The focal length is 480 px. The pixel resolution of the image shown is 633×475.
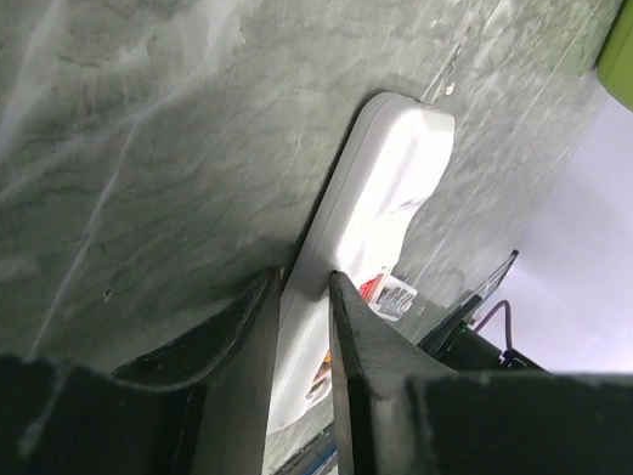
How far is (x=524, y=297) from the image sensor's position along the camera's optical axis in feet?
2.665

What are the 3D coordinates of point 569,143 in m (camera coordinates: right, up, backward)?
(0.303, 0.112, -0.559)

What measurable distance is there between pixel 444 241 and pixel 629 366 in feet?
2.023

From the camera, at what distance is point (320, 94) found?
0.117 metres

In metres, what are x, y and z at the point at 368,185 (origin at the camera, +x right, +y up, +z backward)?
(0.015, 0.015, -0.137)

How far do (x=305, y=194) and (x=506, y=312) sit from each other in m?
0.783

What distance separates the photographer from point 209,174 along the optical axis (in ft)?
0.337

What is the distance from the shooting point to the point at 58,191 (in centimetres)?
7.7

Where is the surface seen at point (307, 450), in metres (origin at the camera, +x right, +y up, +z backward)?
(-0.006, -0.153, -0.346)

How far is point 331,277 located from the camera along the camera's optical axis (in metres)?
0.147

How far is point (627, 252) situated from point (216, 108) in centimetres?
77.6

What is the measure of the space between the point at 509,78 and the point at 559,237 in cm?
60.2

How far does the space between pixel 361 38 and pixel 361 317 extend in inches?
2.71

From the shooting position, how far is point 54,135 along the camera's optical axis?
0.071 meters

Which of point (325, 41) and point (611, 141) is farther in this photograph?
point (611, 141)

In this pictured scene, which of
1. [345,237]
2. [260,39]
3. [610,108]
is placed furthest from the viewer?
[610,108]

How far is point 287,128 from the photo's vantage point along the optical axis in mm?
115

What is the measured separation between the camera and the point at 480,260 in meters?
0.503

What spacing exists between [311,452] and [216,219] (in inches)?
11.45

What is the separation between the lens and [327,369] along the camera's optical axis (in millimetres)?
186

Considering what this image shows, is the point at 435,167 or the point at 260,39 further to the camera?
the point at 435,167

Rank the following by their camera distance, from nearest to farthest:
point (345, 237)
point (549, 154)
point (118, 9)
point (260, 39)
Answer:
point (118, 9) < point (260, 39) < point (345, 237) < point (549, 154)

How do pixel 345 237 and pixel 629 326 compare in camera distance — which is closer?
pixel 345 237
